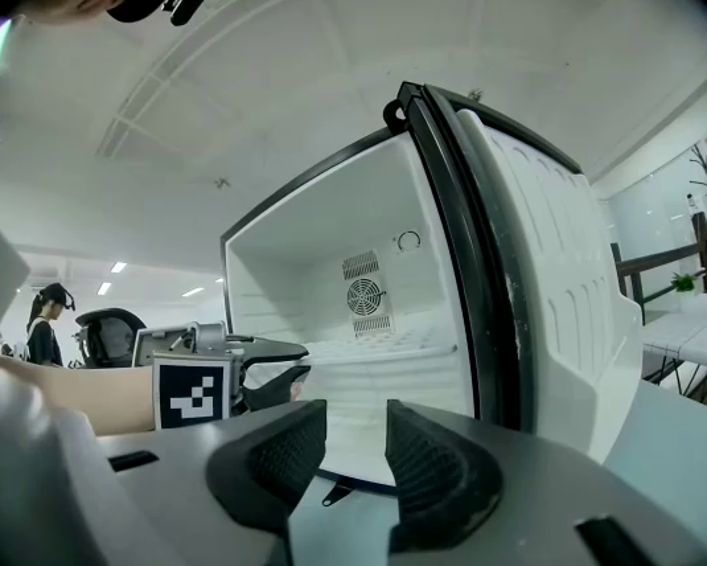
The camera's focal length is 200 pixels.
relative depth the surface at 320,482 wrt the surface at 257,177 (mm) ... -2255
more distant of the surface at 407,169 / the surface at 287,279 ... surface at 287,279
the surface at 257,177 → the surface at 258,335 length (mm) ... 2878
